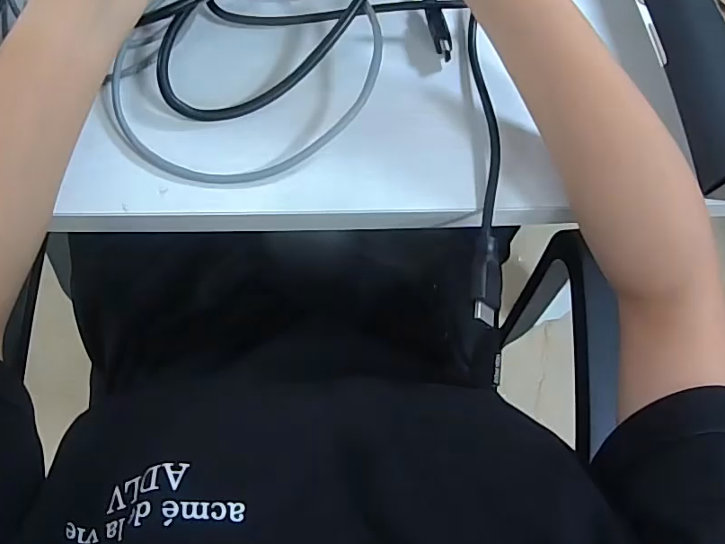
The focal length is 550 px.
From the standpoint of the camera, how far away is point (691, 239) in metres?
0.258

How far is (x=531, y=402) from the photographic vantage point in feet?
3.502

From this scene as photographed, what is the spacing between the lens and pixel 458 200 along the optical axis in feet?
0.983

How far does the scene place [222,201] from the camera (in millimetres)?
275

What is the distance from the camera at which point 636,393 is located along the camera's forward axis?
0.277 m

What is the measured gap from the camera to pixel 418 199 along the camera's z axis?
296 millimetres

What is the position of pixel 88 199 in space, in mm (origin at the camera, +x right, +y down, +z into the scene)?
(-141, -35, 259)

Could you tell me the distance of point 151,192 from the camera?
0.875 feet

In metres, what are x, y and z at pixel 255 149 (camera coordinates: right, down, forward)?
(-0.057, -0.065, 0.286)

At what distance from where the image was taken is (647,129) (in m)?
0.250

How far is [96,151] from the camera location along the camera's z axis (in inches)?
10.49
